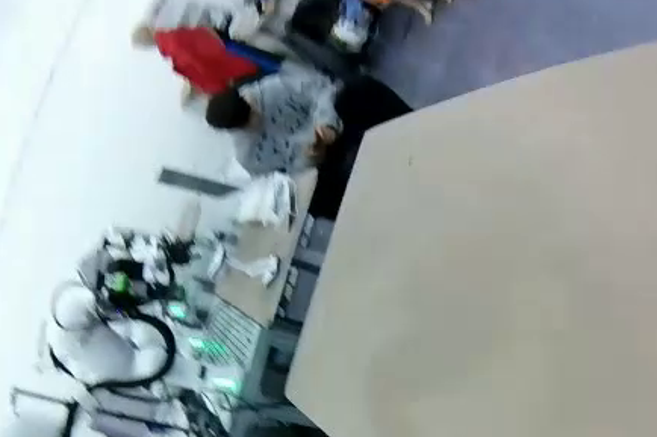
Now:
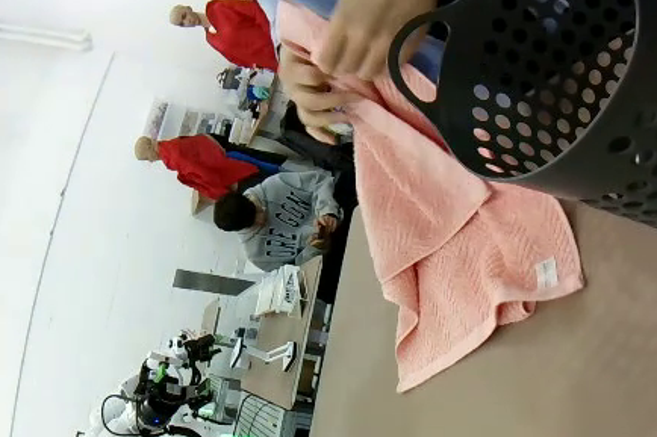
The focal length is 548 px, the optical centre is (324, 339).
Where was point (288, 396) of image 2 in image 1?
[266, 313]
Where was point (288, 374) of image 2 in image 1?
[269, 290]
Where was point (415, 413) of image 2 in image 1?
[418, 375]
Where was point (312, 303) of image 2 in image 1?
[302, 218]
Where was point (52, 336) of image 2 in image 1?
[26, 223]
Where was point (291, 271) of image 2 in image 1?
[282, 181]
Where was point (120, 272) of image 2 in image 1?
[101, 162]
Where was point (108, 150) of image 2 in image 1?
[102, 36]
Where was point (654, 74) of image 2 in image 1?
out of view
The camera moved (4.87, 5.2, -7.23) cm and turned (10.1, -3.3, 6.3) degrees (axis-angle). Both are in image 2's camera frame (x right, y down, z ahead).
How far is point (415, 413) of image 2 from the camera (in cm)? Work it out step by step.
In image 1: (418, 375)
Lens distortion: small
With the camera's turn undone = (418, 375) rotated by (-10.1, 3.3, -6.3) degrees = (463, 462)
Disparity in y = 462 - 413 = 49 px
Pixels from centre = 462 - 339 = 123 px
Depth = (focal length * move down - pixels from centre * move ahead) / disparity = (548 * 5.2 - 123 * (-7.23)) / 49 = (2849.6 - (-889.29)) / 49 = 3738.89 / 49 = 76.3 cm
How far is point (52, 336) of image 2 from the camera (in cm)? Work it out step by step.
In image 1: (26, 223)
Lens distortion: too large to triangulate
Depth by eye ~ 419.4 cm
